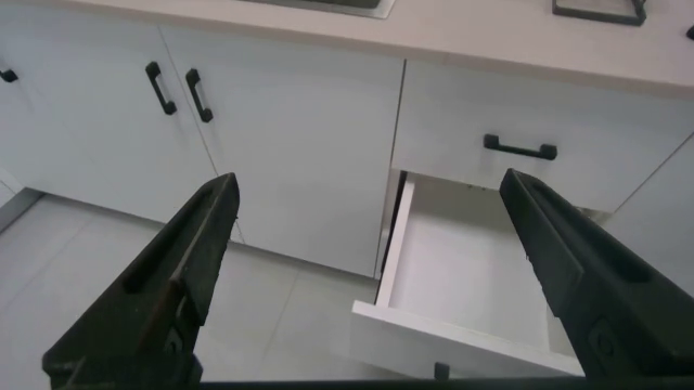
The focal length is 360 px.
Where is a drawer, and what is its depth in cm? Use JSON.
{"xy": [615, 131], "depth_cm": 47.9}
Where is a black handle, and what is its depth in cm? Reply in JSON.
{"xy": [548, 152], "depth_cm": 52.1}
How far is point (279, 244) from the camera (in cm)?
99.4
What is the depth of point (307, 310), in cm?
106.4
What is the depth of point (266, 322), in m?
1.041
